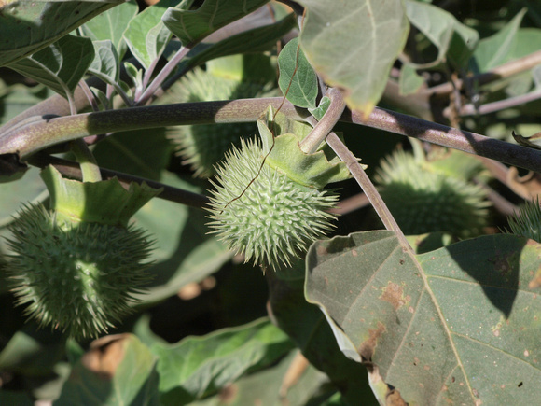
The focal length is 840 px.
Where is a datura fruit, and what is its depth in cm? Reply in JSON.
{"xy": [79, 254], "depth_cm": 22.5}
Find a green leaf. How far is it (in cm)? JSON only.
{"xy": [178, 245], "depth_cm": 33.6}
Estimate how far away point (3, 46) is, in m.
0.188
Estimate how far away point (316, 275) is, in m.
0.198
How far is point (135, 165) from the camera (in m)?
0.335
